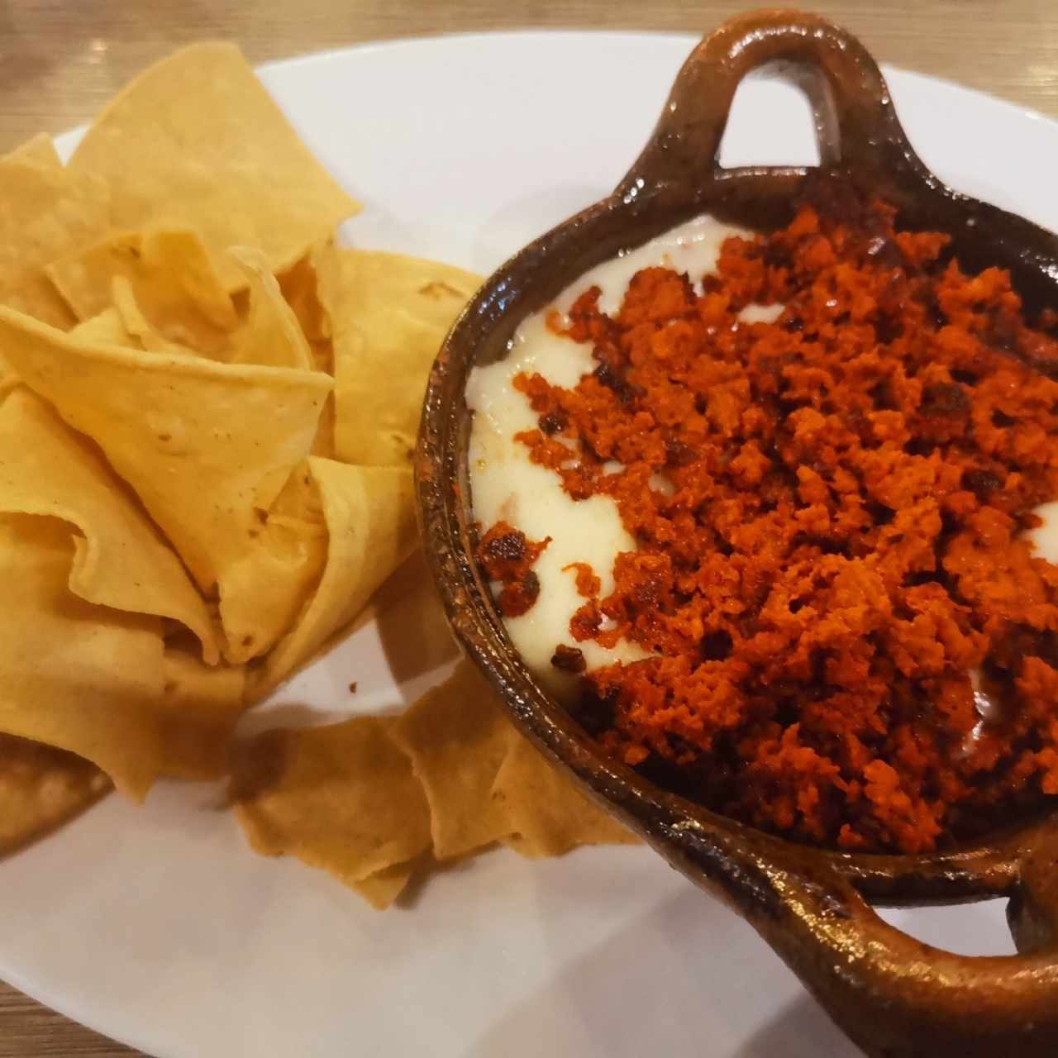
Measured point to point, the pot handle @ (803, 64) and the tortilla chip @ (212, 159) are 128 millimeters apart.
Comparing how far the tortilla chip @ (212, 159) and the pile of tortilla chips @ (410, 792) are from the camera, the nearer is the pile of tortilla chips.
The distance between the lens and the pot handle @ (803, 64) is 300 millimeters.
